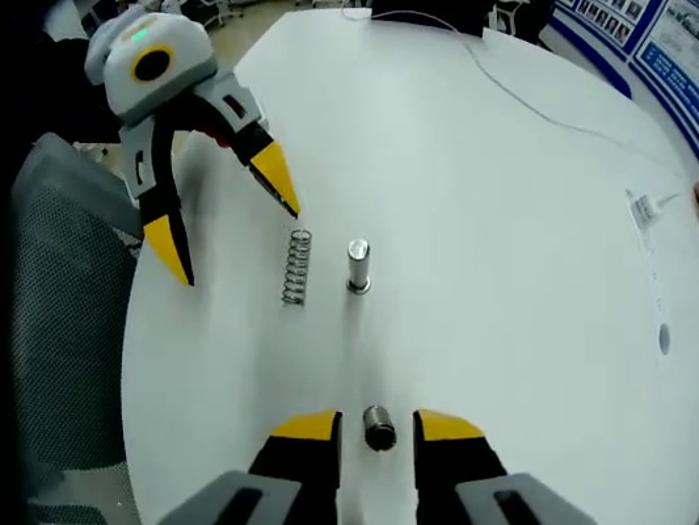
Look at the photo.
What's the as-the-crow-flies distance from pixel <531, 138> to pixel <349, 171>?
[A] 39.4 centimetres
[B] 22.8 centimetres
B
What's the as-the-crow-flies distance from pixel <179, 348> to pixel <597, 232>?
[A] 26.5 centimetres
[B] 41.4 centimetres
B
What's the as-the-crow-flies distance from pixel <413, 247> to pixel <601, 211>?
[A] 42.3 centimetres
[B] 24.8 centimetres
B
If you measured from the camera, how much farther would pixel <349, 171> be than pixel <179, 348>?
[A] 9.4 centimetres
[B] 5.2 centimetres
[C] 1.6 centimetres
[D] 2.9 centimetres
B
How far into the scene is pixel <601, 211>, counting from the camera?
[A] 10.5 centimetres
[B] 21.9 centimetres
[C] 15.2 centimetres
B
